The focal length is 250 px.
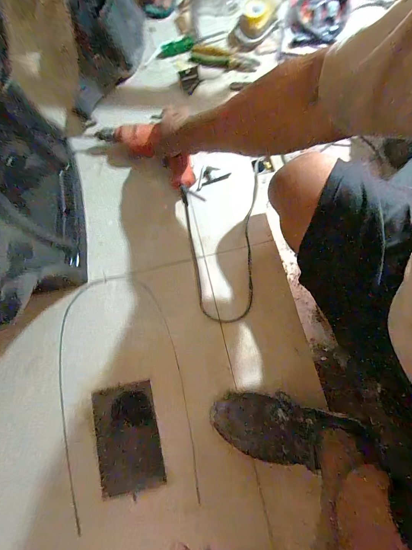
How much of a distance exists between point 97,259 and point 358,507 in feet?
2.041

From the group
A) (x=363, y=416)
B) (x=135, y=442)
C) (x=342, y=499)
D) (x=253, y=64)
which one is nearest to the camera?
(x=342, y=499)

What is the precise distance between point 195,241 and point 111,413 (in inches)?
15.81

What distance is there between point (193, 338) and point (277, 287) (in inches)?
8.58

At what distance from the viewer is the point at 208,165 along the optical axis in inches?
24.49

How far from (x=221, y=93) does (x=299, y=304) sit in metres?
0.612

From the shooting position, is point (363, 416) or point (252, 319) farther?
point (252, 319)

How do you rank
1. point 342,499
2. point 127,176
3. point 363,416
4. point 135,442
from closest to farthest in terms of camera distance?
point 342,499, point 363,416, point 135,442, point 127,176

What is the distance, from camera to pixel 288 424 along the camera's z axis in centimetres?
45.4

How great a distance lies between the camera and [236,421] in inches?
18.85

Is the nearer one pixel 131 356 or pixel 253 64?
pixel 131 356

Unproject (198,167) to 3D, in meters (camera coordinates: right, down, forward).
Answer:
(-0.019, -0.259, 0.611)

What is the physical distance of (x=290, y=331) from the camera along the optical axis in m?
0.527

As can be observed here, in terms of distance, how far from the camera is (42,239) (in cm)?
53.8

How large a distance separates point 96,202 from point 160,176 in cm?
16.7

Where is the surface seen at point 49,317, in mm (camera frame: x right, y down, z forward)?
(-345, 94, 559)

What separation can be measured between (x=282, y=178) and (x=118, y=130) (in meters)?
0.419

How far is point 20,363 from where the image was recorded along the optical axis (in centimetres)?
53.5

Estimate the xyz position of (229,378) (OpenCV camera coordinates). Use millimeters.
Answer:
(49, 213, 524)

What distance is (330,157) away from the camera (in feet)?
1.453

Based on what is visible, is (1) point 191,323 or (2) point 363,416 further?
(1) point 191,323

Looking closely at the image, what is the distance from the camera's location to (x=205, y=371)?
1.755 ft

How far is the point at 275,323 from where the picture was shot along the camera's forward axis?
1.770 feet
